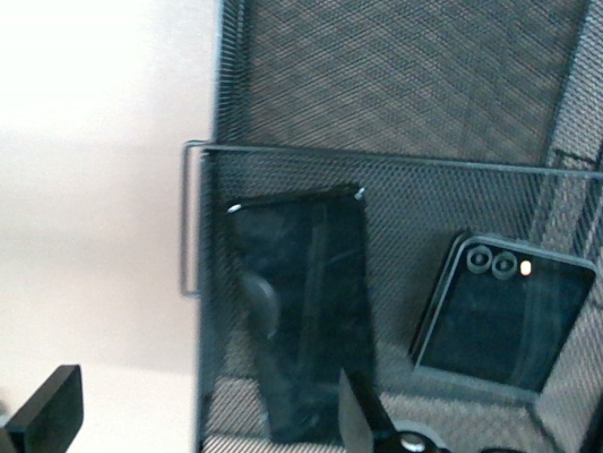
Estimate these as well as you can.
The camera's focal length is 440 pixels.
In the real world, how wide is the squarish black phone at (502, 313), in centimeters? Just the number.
7.3

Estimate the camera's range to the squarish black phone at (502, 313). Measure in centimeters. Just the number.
22.9

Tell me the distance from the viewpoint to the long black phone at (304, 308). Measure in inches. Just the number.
9.6

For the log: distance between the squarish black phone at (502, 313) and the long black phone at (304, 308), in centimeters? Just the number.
10.4

